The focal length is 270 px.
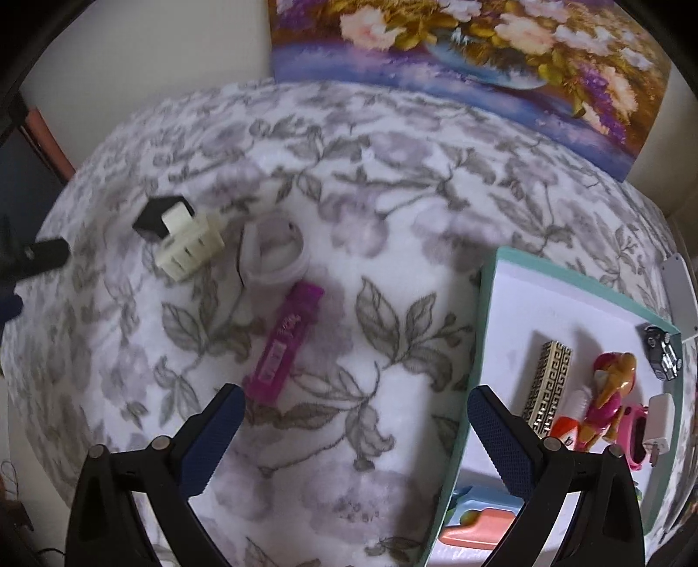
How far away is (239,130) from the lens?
0.839 ft

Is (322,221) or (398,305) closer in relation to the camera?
(398,305)

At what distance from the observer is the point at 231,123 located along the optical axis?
26.5 centimetres

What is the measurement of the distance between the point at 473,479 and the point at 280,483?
0.12 metres

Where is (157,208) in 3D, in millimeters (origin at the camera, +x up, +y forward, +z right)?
(88, 180, -175)

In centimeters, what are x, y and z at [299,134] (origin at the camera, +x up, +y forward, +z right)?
(18.5, 24.1, -5.8)

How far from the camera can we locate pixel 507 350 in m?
0.16

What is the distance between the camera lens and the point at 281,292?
17.7cm

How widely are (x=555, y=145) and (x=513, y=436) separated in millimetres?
402

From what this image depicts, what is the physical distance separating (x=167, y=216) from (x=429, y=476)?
268 millimetres

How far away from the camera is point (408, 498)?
0.13 meters

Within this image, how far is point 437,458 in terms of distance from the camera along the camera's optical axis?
139 millimetres

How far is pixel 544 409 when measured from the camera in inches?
5.00

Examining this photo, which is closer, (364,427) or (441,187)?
(364,427)

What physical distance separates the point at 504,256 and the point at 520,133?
0.25m

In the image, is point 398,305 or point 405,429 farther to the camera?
point 398,305

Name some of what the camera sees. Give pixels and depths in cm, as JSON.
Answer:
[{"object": "clip", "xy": [189, 248], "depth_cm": 16.7}, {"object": "teal-rimmed tray", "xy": [485, 305], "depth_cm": 14.6}, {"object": "magenta tube", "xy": [286, 346], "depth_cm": 15.5}, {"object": "adapter", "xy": [156, 216], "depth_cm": 17.5}]

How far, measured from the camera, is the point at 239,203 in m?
0.21
